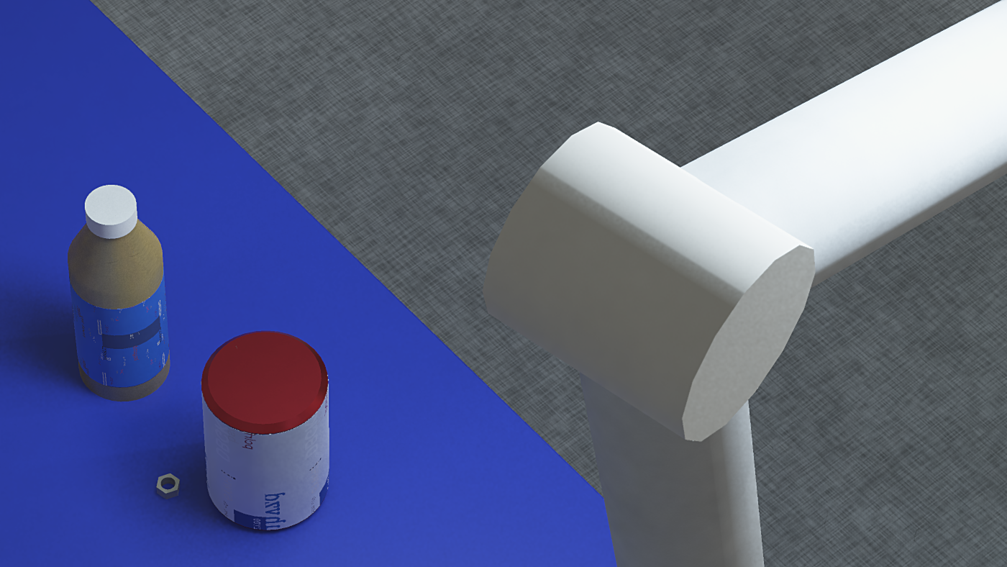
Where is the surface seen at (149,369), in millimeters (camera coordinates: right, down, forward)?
(-217, 53, 2135)

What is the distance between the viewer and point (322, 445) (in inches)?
81.12

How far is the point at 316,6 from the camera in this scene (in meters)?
3.549

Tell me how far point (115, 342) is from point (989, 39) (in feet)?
2.269

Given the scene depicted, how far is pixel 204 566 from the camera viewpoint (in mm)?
2082

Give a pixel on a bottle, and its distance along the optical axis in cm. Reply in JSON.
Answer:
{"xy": [119, 299], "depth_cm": 206.9}

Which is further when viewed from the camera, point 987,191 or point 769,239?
point 987,191

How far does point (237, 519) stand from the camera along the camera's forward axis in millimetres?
2091

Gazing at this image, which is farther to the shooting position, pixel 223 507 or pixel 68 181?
pixel 68 181

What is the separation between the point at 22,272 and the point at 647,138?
1334 millimetres

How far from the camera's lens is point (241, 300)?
7.225 ft

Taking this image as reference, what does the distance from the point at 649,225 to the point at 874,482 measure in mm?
1841

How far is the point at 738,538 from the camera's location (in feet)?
5.374

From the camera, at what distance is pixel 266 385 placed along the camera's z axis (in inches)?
79.86

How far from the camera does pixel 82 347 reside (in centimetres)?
212.6

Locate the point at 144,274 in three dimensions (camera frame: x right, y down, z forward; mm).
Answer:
(-212, -5, 2067)

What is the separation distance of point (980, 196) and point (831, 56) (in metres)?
0.224

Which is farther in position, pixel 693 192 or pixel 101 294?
pixel 101 294
